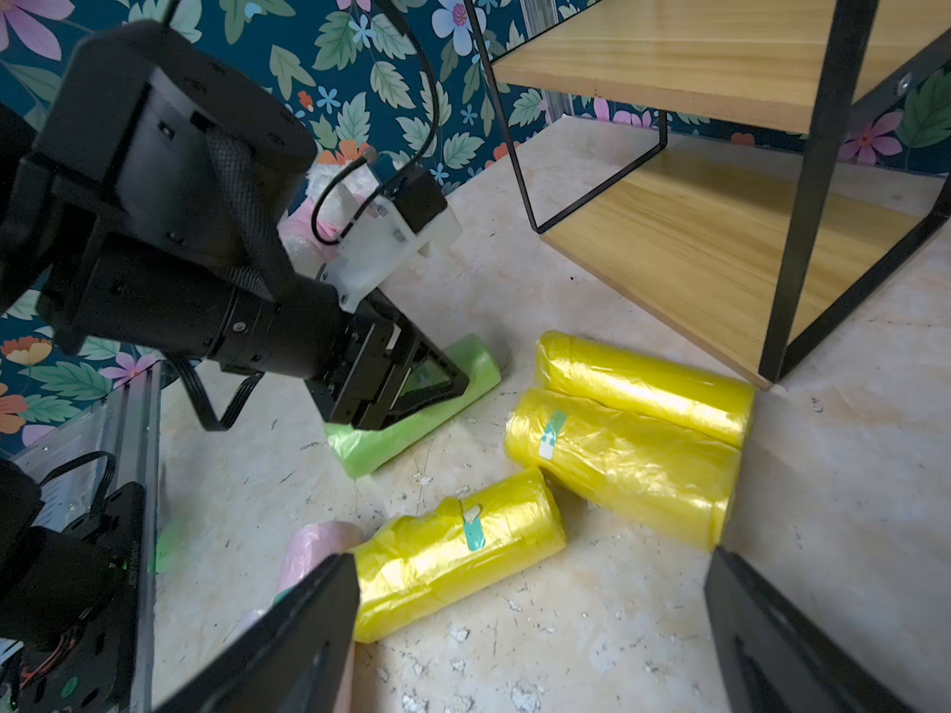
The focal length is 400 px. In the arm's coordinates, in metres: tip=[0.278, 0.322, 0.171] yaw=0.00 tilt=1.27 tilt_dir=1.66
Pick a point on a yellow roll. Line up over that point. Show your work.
Yellow roll: at (433, 558)
Going straight down, the gripper lands at: (610, 685)
Error right in the image ≈ -0.083 m
Error up in the image ≈ 0.048 m
Image right, in the arm's axes = (cos(yaw), sin(yaw)) = (cos(0.00), sin(0.00)) = (1.000, 0.000)
Image up, in the arm's axes = (-sin(yaw), cos(yaw)) = (0.000, 1.000)
Move = error right × image right + error up × image up = -0.083 × (1.000, 0.000) + 0.048 × (0.000, 1.000) = (-0.083, 0.048) m
Goal = tip + move = (0.278, 0.322) + (-0.083, 0.048) = (0.195, 0.370) m
Distance to move = √((-0.083)² + 0.048²) = 0.096 m
Lined up already (within 0.02 m)? 0.096 ≥ 0.02, so no
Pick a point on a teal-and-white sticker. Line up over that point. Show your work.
Teal-and-white sticker: at (556, 424)
Going straight down, the gripper lands at: (610, 685)
Error right in the image ≈ -0.008 m
Error up in the image ≈ 0.113 m
Image right, in the arm's axes = (cos(yaw), sin(yaw)) = (cos(0.00), sin(0.00)) = (1.000, 0.000)
Image up, in the arm's axes = (-sin(yaw), cos(yaw)) = (0.000, 1.000)
Move = error right × image right + error up × image up = -0.008 × (1.000, 0.000) + 0.113 × (0.000, 1.000) = (-0.008, 0.113) m
Goal = tip + move = (0.278, 0.322) + (-0.008, 0.113) = (0.270, 0.435) m
Distance to move = √((-0.008)² + 0.113²) = 0.113 m
Lined up already (within 0.02 m)? 0.113 ≥ 0.02, so no
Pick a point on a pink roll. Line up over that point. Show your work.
Pink roll: at (318, 540)
Going straight down, the gripper lands at: (610, 685)
Error right in the image ≈ -0.167 m
Error up in the image ≈ 0.066 m
Image right, in the arm's axes = (cos(yaw), sin(yaw)) = (cos(0.00), sin(0.00)) = (1.000, 0.000)
Image up, in the arm's axes = (-sin(yaw), cos(yaw)) = (0.000, 1.000)
Move = error right × image right + error up × image up = -0.167 × (1.000, 0.000) + 0.066 × (0.000, 1.000) = (-0.167, 0.066) m
Goal = tip + move = (0.278, 0.322) + (-0.167, 0.066) = (0.111, 0.388) m
Distance to move = √((-0.167)² + 0.066²) = 0.180 m
Lined up already (within 0.02 m)? 0.180 ≥ 0.02, so no
